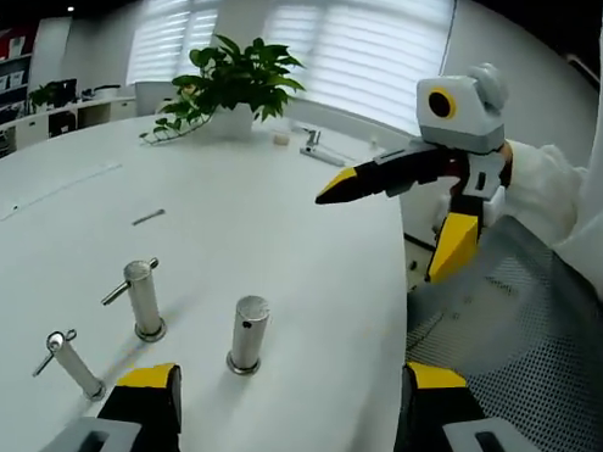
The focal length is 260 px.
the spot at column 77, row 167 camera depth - 394 millimetres
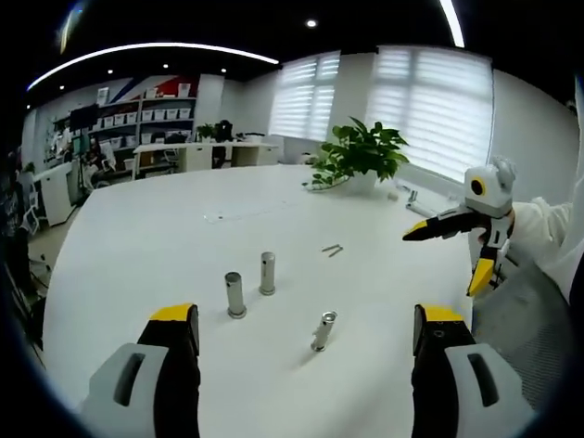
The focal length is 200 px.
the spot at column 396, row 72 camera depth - 1823 millimetres
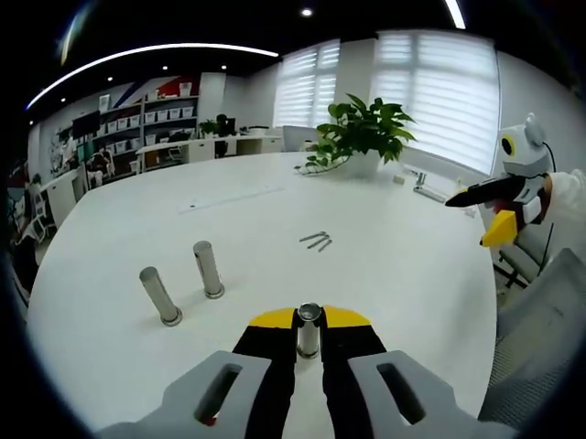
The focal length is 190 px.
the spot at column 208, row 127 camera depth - 2682 millimetres
